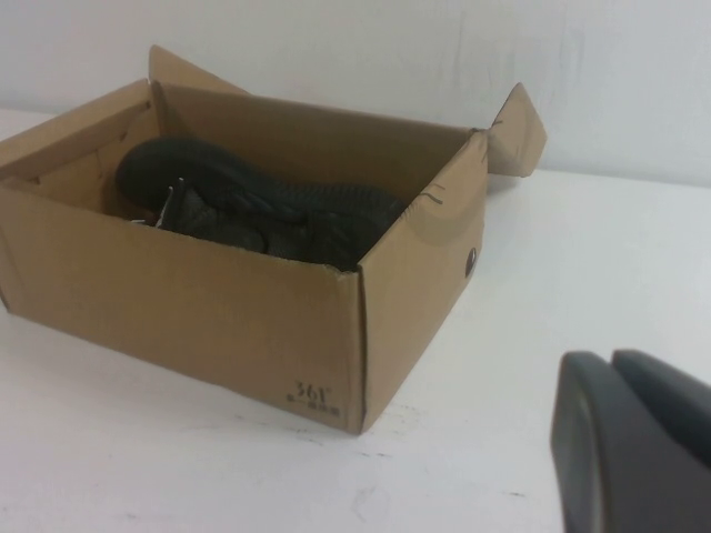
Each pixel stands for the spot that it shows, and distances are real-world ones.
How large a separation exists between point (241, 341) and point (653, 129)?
0.472 meters

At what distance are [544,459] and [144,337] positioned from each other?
10.69 inches

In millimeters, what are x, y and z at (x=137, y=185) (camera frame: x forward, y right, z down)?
(576, -179, -76)

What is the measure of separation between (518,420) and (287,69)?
1.625 ft

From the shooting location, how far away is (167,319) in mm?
435

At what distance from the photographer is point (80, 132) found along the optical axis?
1.800 feet

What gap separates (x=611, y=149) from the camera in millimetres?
678

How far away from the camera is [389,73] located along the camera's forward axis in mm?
714

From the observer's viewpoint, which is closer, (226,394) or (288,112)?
(226,394)

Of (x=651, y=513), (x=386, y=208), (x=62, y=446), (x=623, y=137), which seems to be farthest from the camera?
(x=623, y=137)

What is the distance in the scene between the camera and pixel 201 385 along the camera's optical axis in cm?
45.7

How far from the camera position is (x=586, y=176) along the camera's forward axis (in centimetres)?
70.8

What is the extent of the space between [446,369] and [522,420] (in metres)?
0.065

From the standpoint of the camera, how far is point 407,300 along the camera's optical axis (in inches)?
16.29

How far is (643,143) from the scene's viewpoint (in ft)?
2.180

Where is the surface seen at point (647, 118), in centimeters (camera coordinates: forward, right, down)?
(65.0, 29.0, -15.0)

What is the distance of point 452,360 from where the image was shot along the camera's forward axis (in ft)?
1.539

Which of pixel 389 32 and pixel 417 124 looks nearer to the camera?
pixel 417 124

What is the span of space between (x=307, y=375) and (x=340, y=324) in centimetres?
5.5

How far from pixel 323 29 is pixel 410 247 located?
1.317 feet

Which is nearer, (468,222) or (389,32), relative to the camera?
(468,222)

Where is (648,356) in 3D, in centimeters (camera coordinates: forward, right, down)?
(46.7, 20.9, 5.8)

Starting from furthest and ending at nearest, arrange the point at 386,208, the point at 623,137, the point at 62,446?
the point at 623,137 → the point at 386,208 → the point at 62,446
